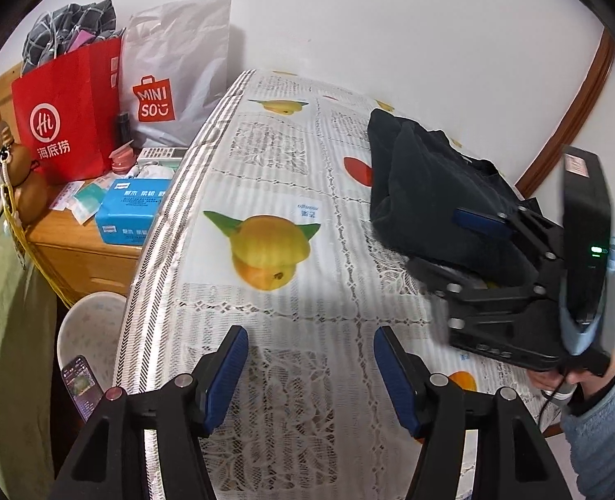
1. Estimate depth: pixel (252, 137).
About 24.8 centimetres.
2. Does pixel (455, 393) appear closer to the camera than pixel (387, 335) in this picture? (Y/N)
Y
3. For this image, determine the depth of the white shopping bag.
Depth: 32.7 centimetres.
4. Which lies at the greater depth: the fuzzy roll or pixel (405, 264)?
The camera can't see the fuzzy roll from here.
